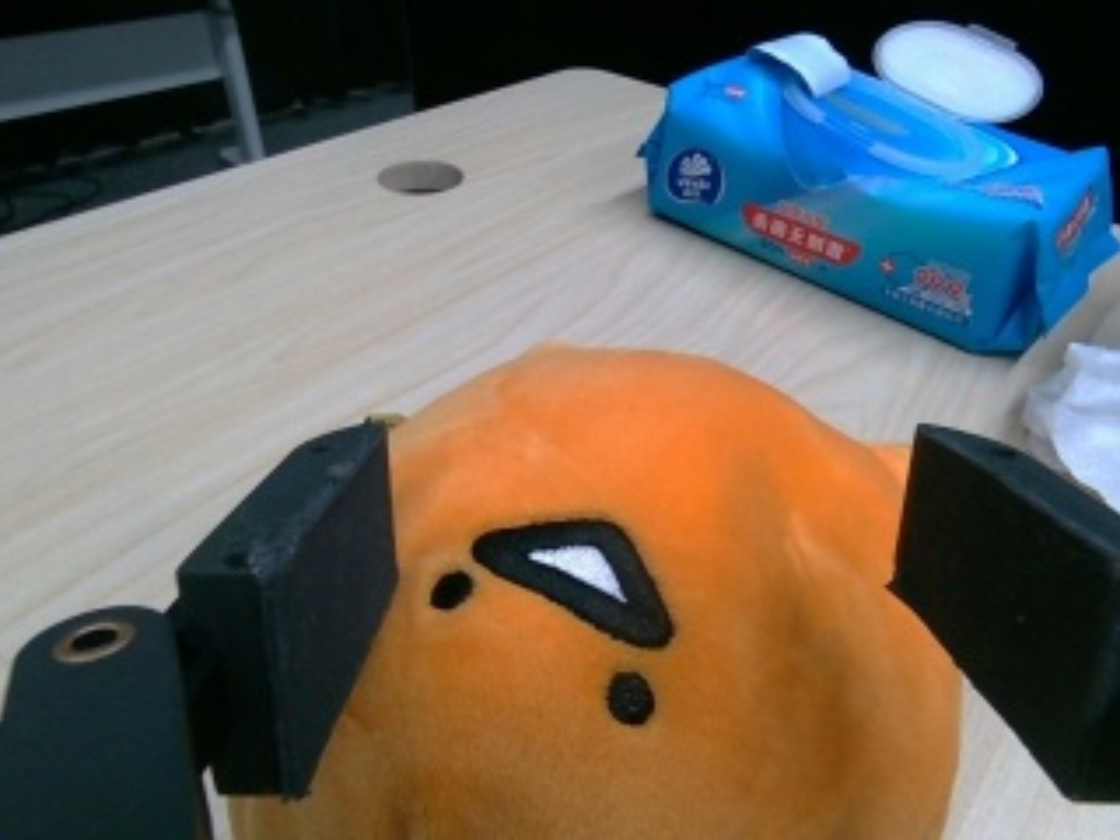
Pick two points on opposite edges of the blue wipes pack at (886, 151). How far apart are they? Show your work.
Real size ≈ 21.5 cm
Opposite edges: (703, 71), (1113, 251)
Size in pixels = √((1113 - 703)² + (251 - 71)²) = 448 px
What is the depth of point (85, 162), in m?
2.014
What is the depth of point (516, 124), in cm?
51.6
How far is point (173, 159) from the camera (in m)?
2.072
